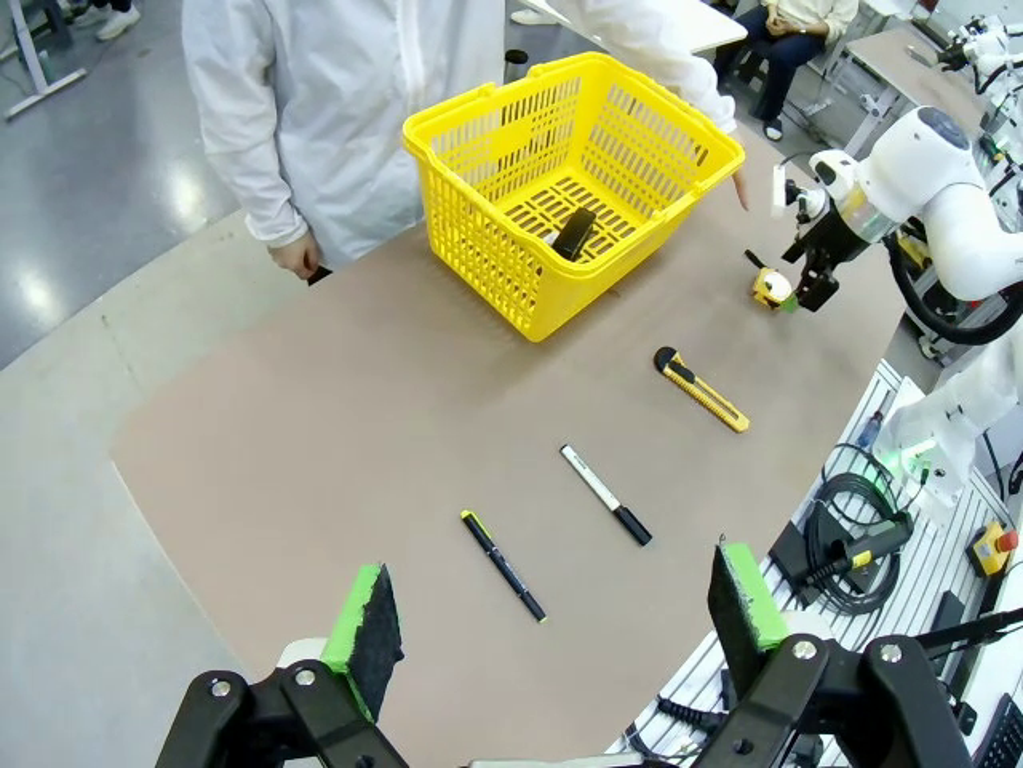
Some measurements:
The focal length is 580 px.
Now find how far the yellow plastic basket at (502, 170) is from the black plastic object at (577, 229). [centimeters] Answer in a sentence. The 3D distance between the black plastic object at (577, 229) and the yellow plastic basket at (502, 170) comes to 12.5cm.
